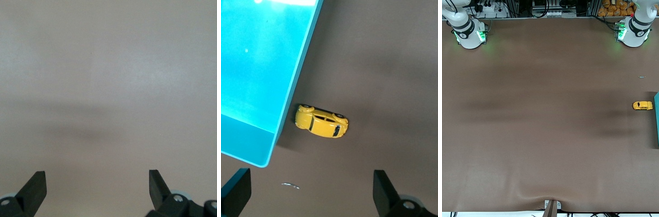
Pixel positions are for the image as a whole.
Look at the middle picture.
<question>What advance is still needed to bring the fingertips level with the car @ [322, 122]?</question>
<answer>Around 9.3 inches.</answer>
